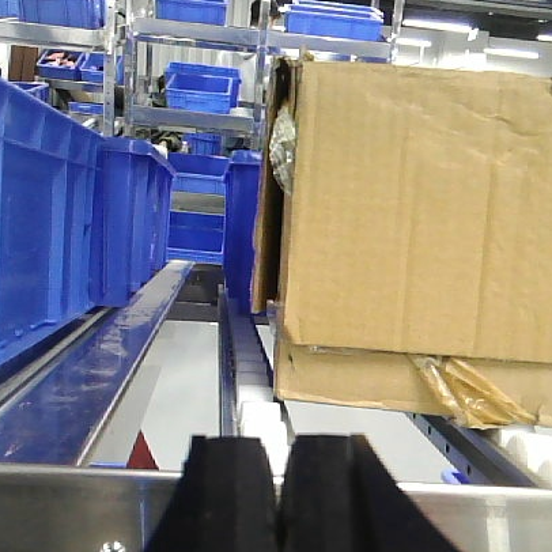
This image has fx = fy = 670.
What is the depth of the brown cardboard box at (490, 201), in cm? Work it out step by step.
Actual size ≈ 18.9 cm
Opposite edges: (480, 425), (496, 74)
Size in the image = sqrt((496 - 480)^2 + (425 - 74)^2) = 351 px
Depth = focal length * actual size / size in the image = 670 * 18.9 / 351 = 36.1 cm
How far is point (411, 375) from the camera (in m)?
0.376
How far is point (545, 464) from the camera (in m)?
0.341
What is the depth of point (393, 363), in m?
0.376
